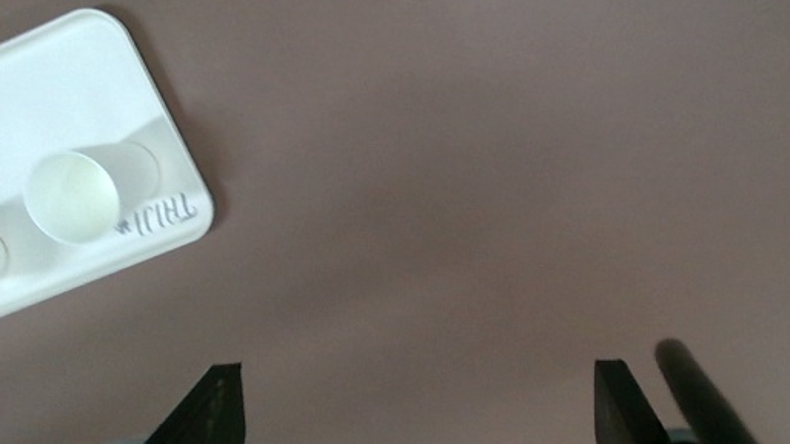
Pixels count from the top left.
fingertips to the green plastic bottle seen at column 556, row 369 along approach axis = Not in the image
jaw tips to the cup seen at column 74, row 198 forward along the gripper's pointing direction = 322 millimetres
